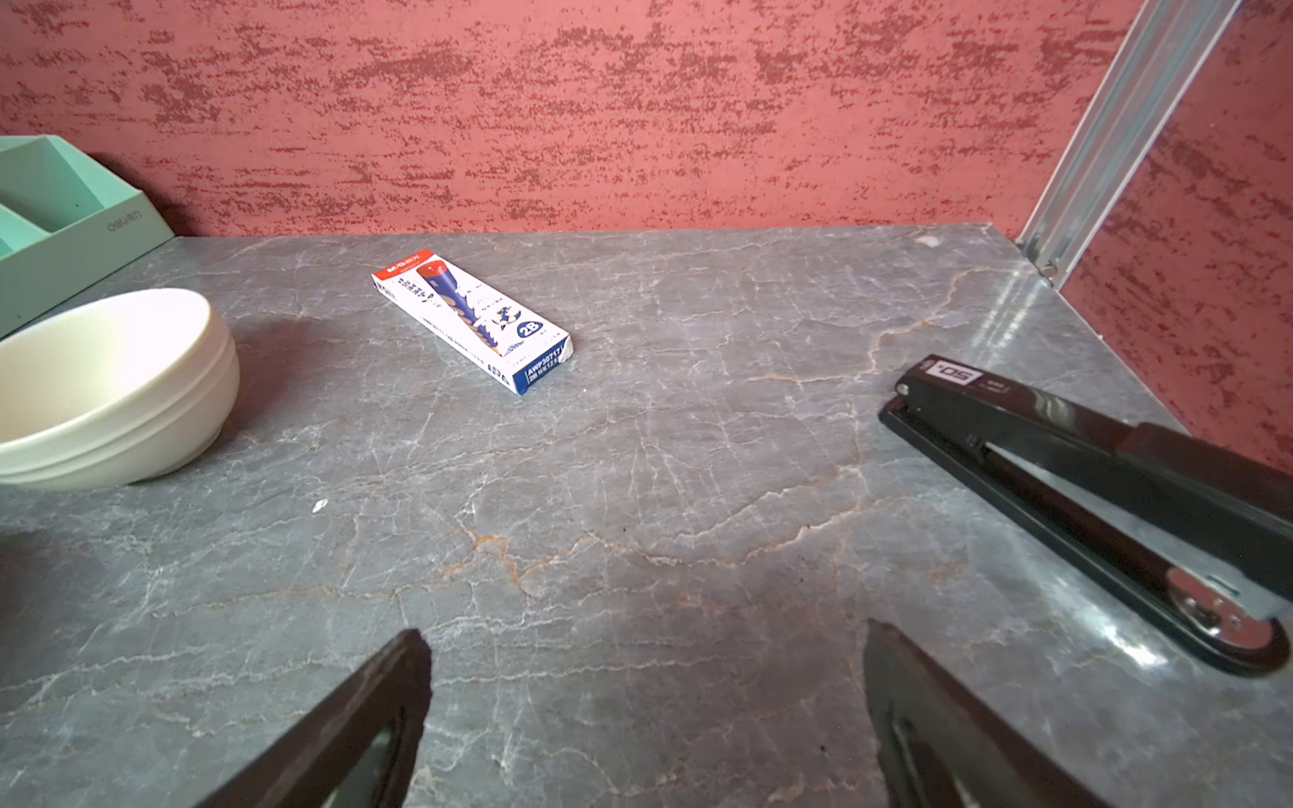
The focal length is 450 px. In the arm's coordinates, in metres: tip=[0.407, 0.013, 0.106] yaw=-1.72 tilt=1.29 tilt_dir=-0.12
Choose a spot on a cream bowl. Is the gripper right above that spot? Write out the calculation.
Cream bowl: pixel (145, 388)
Going straight down, the gripper lands at: (658, 760)
Error right in the picture ≈ -0.231 m
Error up in the picture ≈ 0.117 m
Picture right, in the arm's axes = (cos(yaw), sin(yaw)) = (cos(-1.72), sin(-1.72)) = (-0.149, -0.989)
Picture up, in the arm's axes = (-sin(yaw), cos(yaw)) = (0.989, -0.149)
Move = error right * picture right + error up * picture up = -0.231 * (-0.149, -0.989) + 0.117 * (0.989, -0.149) = (0.150, 0.211) m
Target = tip + move = (0.407, 0.013) + (0.150, 0.211) = (0.557, 0.224) m
Length of the move = sqrt(0.150^2 + 0.211^2) = 0.259 m
Lined up (within 0.02 m)? 0.259 >= 0.02, so no
